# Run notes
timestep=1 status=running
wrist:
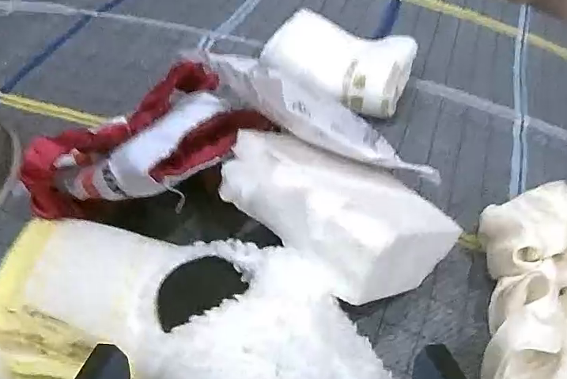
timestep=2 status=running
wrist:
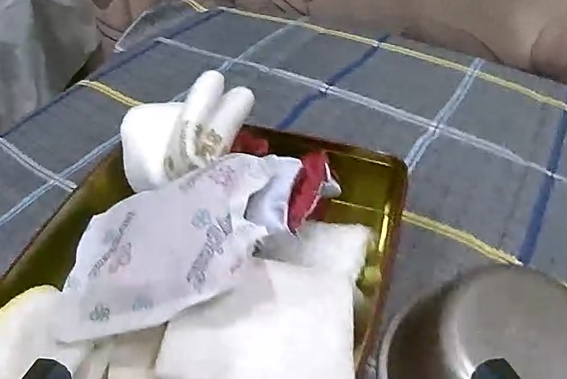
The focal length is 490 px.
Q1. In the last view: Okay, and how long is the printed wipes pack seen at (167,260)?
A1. Maybe 0.113 meters.

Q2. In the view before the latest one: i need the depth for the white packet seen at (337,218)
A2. Around 0.156 meters.

